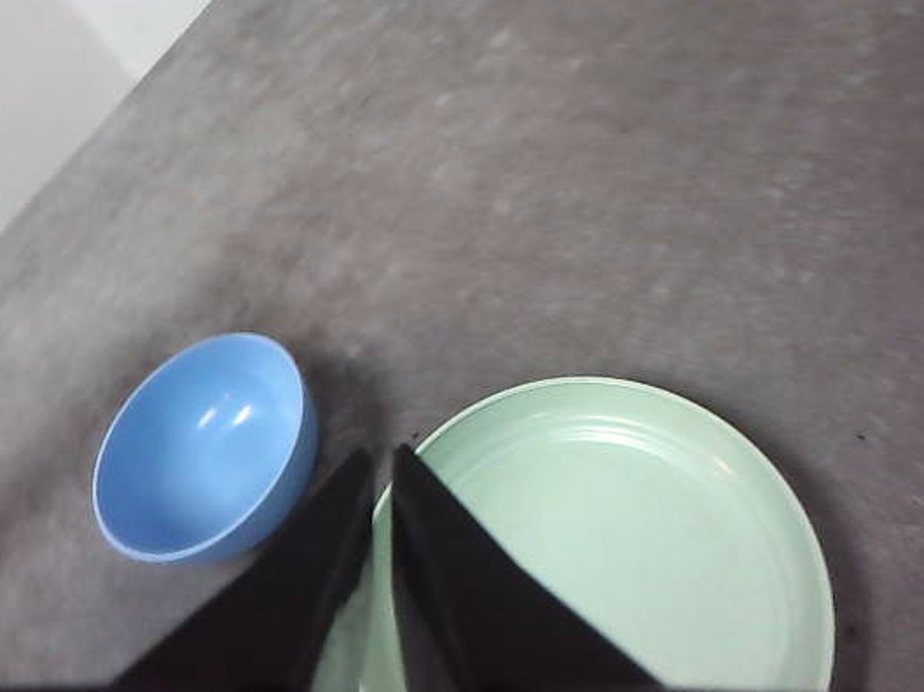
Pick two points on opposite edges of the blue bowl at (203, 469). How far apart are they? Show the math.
True size ≈ 13.1 cm
Opposite edges: (116, 547), (296, 367)
Apparent size = sqrt((296 - 116)^2 + (547 - 367)^2) = 255 px
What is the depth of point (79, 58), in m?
1.472
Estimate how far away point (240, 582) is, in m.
0.083
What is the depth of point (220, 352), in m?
0.484
